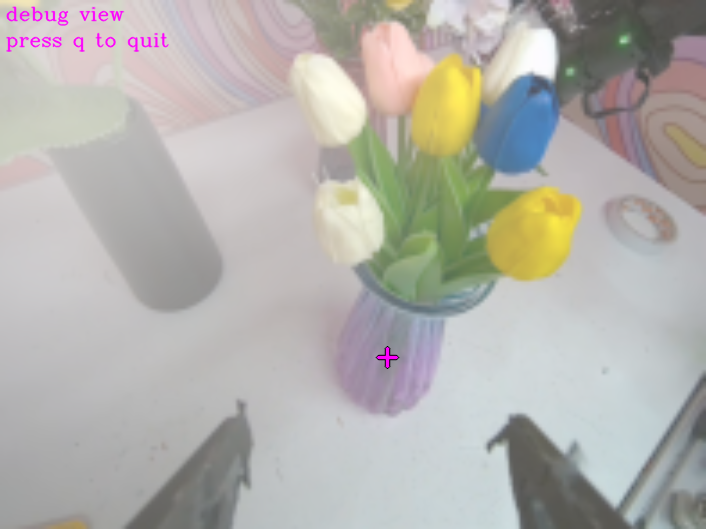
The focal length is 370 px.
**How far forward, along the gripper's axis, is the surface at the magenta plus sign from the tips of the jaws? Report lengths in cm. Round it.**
16 cm

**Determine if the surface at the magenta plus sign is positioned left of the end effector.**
no

